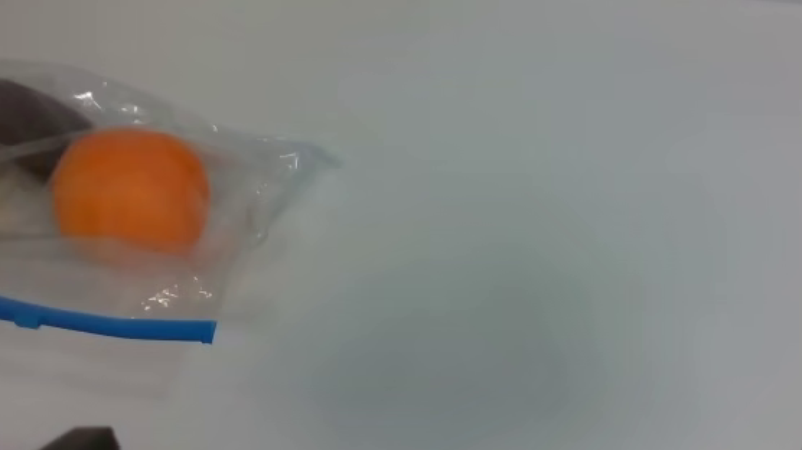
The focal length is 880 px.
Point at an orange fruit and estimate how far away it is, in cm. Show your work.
Location: (127, 185)
Edge pixels: (122, 241), (141, 130)
Size in pixels = sqrt((141 - 122)^2 + (241 - 130)^2) = 113 px
True size ≈ 6.0 cm
Distance = focal length * true size / size in pixels = 880 * 6.0 / 113 = 46.7 cm
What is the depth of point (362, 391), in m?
0.441
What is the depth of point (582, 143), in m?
0.573
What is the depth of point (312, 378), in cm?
44.4
